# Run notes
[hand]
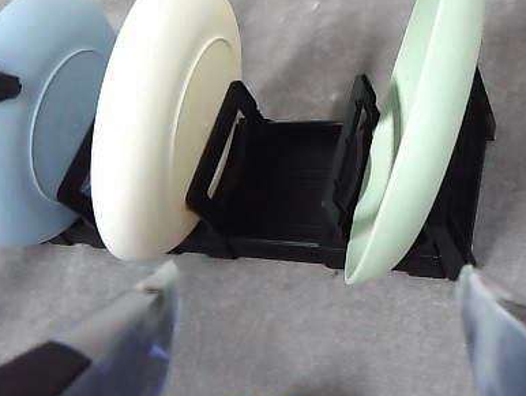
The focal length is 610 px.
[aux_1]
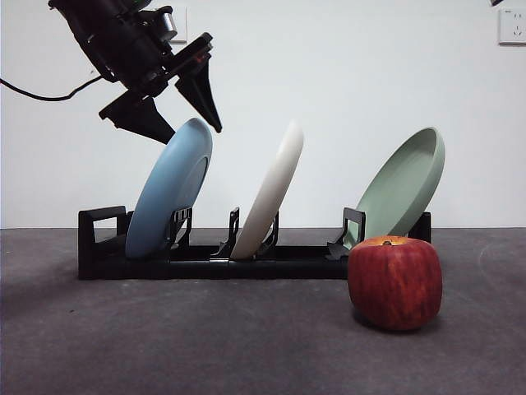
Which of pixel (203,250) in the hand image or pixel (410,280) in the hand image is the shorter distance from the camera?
pixel (410,280) in the hand image
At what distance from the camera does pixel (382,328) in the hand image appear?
38.4cm
